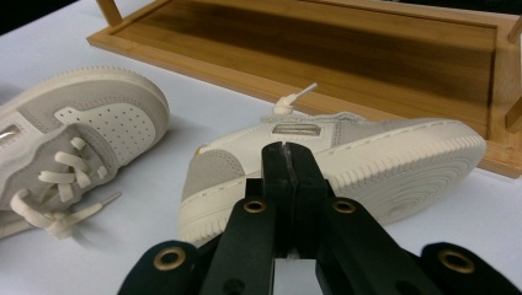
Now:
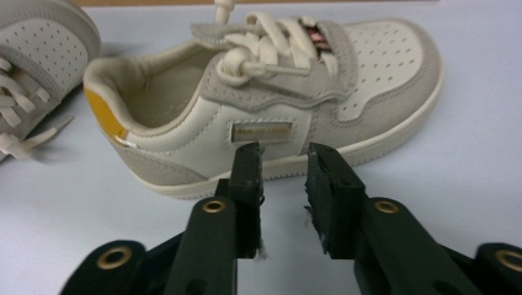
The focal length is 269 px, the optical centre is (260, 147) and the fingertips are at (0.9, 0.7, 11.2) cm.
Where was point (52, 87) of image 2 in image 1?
[111, 164]
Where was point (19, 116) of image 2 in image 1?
[73, 191]
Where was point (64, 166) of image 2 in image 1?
[100, 253]
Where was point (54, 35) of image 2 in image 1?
[133, 118]
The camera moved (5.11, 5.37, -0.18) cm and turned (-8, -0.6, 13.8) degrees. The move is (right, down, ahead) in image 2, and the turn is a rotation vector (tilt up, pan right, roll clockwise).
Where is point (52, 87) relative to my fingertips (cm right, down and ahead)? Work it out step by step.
Match in image 1: (111, 164)
Lens distortion: small
With the camera's turn undone = (111, 164) rotated by (8, 0.6, -13.8) degrees = (120, 161)
Shift in y = 161 - 87 = 74 px
Pixels from centre = 161 - 147 = 14 px
Depth = (focal length * move down - pixels from centre * move ahead) / shift = (269 * 5.37 - 14 * (-0.18)) / 74 = (1444.53 - (-2.52)) / 74 = 1447.05 / 74 = 19.6 cm
Right of the camera ~ -15.4 cm
Down from the camera ~ -4.4 cm
Offset = (right, down, depth) - fingertips = (-15.4, -4.4, 19.6) - (0.9, 0.7, 11.2) = (-16.3, -5.1, 8.4) cm
If I closed now, would that point be between the fingertips? no
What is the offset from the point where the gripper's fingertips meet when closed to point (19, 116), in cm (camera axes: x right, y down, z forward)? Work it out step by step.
Match in image 1: (73, 191)
Lens distortion: small
With the camera's turn undone = (73, 191) rotated by (8, 0.6, -13.8) degrees = (92, 195)
Shift in y = 195 - 116 = 79 px
Pixels from centre = 195 - 147 = 48 px
Depth = (focal length * move down - pixels from centre * move ahead) / shift = (269 * 5.37 - 48 * (-0.18)) / 79 = (1444.53 - (-8.64)) / 79 = 1453.17 / 79 = 18.4 cm
Right of the camera ~ -16.7 cm
Down from the camera ~ -2.2 cm
Offset = (right, down, depth) - fingertips = (-16.7, -2.2, 18.4) - (0.9, 0.7, 11.2) = (-17.6, -2.9, 7.2) cm
If I closed now, would that point be between the fingertips? no
